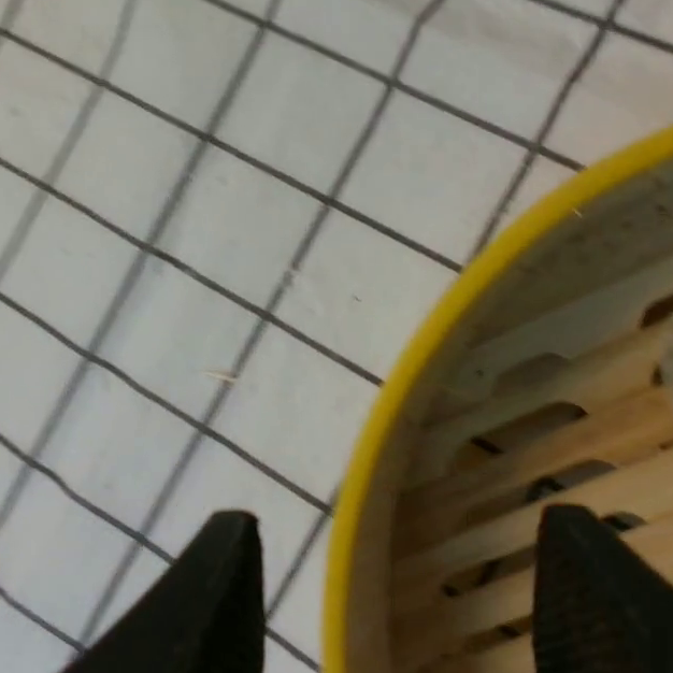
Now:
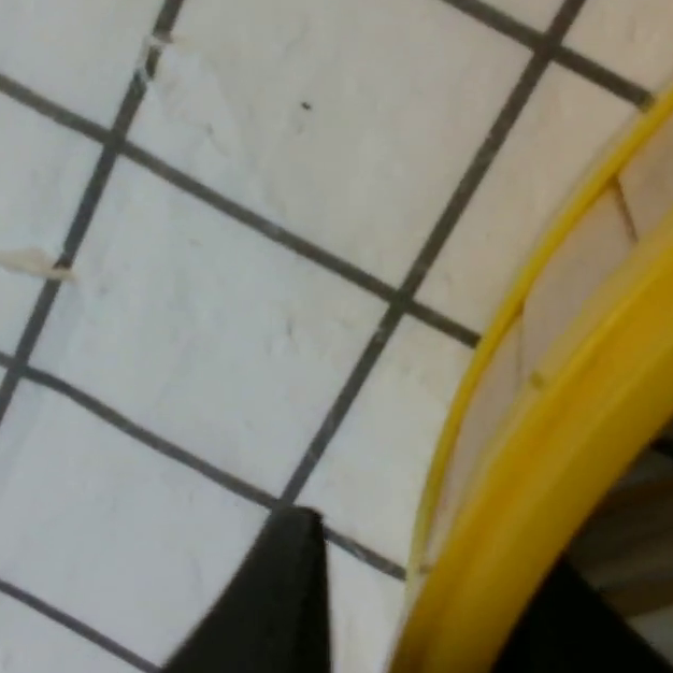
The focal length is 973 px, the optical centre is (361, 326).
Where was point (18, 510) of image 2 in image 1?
[189, 512]
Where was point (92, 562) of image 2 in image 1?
hidden
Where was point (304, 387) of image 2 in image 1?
[344, 441]
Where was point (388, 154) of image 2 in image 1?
[391, 321]
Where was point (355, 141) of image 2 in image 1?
[376, 315]
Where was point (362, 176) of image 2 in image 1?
[379, 332]
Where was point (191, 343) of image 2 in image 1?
[290, 416]
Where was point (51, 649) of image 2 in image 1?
hidden
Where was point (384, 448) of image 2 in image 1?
hidden
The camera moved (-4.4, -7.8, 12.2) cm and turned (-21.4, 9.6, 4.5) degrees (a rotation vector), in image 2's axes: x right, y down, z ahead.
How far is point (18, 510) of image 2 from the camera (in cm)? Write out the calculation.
Same point in image 1: (189, 512)
Lens distortion: small
Without the rotation = (189, 512) rotated by (21.4, -9.6, -4.5) degrees = (15, 164)
Disparity in y = 164 - 510 = -346 px
Pixels from centre = 164 - 326 = -162 px
Depth = (focal length * move down - pixels from centre * move ahead) / disparity = (973 * (-7.8) - (-162) * 12.2) / (-346) = (-7589.4 - (-1976.4)) / (-346) = -5613 / (-346) = 16.2 cm
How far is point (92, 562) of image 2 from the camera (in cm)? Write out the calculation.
Same point in image 1: hidden, so can't triangulate
Depth by eye: about 16.1 cm
